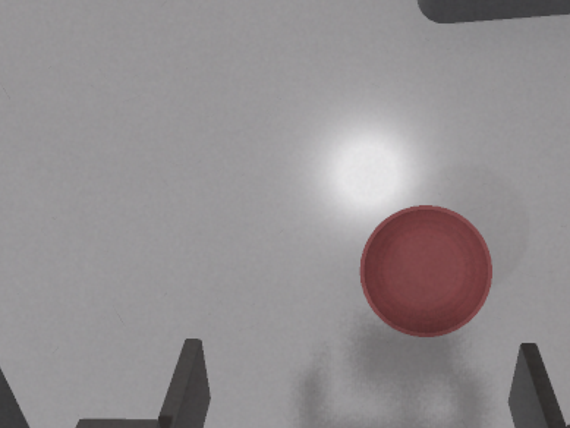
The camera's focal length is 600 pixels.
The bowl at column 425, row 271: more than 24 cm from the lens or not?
yes
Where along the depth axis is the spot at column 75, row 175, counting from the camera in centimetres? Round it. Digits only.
49
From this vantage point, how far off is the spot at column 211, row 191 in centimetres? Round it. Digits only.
47
